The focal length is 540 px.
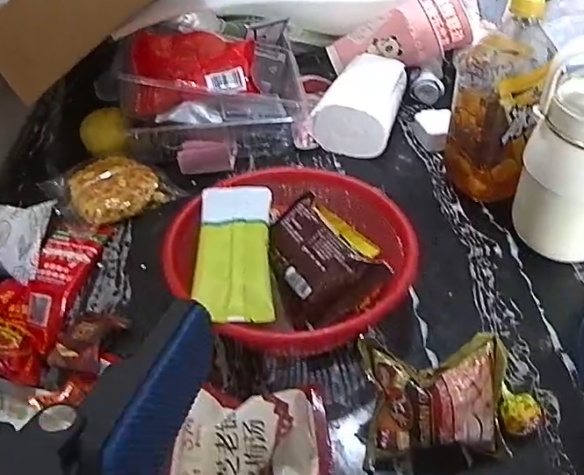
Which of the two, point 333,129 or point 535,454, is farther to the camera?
point 333,129

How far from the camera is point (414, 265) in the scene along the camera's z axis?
0.364m

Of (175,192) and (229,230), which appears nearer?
(229,230)

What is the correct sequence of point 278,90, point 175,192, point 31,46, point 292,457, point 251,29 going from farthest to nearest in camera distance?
point 251,29 > point 278,90 > point 175,192 > point 31,46 > point 292,457

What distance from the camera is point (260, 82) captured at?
570 millimetres

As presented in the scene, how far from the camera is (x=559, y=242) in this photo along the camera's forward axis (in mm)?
415

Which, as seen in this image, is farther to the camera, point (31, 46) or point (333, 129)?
point (333, 129)

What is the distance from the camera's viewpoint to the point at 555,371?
35.2 cm

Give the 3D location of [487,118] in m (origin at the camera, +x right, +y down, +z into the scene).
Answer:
(0.168, -0.101, 0.435)

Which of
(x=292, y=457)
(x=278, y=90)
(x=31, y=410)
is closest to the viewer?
(x=292, y=457)

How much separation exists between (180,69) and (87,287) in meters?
0.252

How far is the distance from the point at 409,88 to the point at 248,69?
233 millimetres

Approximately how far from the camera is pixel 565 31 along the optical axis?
0.592 metres

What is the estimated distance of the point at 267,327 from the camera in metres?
0.335

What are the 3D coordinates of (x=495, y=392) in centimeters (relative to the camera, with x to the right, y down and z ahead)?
(11.8, 9.6, 29.9)

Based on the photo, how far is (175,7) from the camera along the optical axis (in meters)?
0.521

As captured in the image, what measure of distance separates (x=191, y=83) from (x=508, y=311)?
37.8cm

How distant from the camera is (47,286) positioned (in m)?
0.373

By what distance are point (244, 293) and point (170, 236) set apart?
8.2cm

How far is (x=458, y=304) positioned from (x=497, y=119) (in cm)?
16.2

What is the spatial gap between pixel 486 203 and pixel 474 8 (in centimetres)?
32.3

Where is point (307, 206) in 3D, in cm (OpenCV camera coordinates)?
(1.2, -2.3, 40.9)

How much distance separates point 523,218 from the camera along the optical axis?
1.418ft
